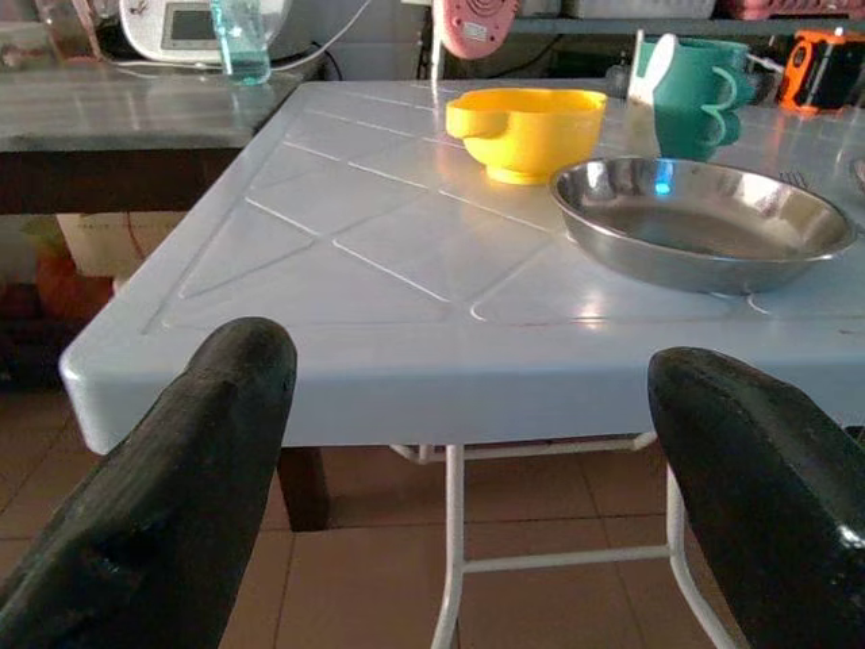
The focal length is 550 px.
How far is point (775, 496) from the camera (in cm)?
6.7
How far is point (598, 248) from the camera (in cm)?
29.6
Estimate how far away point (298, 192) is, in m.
0.407
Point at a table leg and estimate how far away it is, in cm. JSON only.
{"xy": [302, 469], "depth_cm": 90.9}
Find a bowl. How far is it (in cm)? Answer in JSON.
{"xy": [521, 131], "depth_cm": 38.0}
